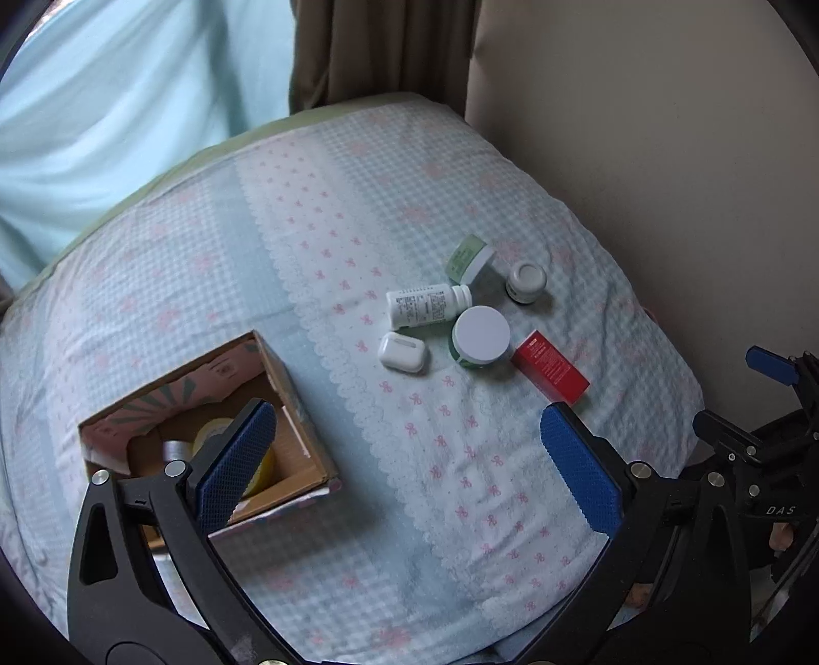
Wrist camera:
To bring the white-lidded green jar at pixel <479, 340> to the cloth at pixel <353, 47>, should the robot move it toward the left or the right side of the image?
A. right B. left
B
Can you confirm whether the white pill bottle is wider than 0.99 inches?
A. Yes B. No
A
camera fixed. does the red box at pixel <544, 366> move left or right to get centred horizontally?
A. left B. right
A
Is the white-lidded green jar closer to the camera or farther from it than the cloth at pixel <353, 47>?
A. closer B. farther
A
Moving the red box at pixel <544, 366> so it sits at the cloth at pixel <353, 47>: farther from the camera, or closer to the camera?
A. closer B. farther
B
